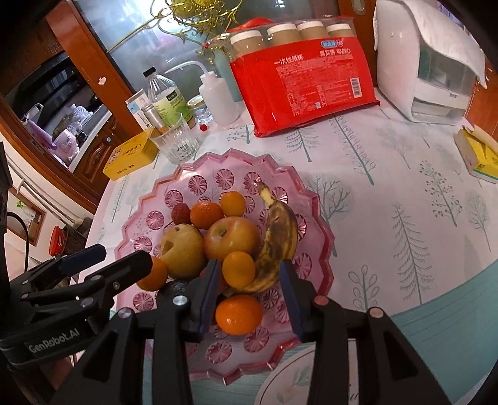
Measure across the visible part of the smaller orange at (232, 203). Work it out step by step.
True span ~ 3.3 cm
Endpoints: (219, 203), (245, 203)
Span in pixels = 245 - 219 = 26 px
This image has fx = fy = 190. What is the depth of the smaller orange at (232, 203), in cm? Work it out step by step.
Depth = focal length * true span / span in pixels = 190 * 3.3 / 26 = 24.1 cm
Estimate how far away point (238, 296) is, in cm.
16.9
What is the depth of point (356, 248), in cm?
20.7
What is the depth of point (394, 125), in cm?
27.4
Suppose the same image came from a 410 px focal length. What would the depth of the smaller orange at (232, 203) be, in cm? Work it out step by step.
Depth = focal length * true span / span in pixels = 410 * 3.3 / 26 = 52.0 cm
